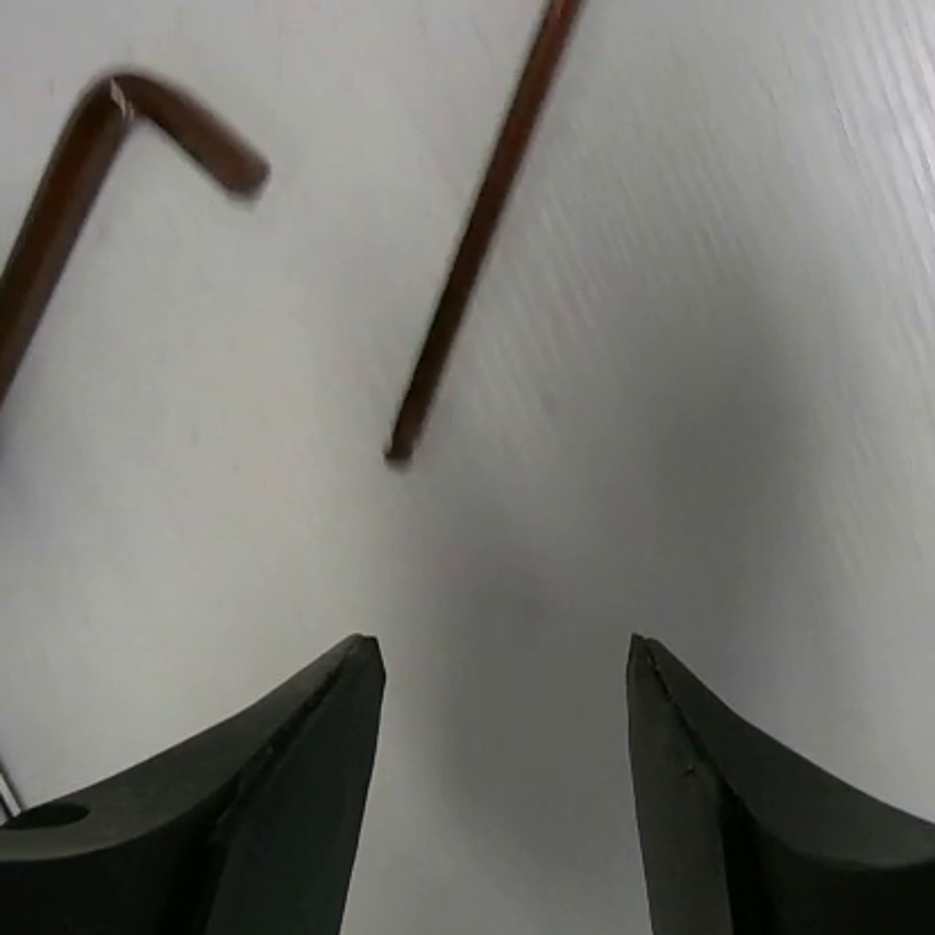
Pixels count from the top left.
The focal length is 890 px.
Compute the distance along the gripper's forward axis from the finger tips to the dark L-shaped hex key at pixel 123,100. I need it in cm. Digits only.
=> 12.5
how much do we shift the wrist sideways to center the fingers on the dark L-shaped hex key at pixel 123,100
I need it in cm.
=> left: 8.9
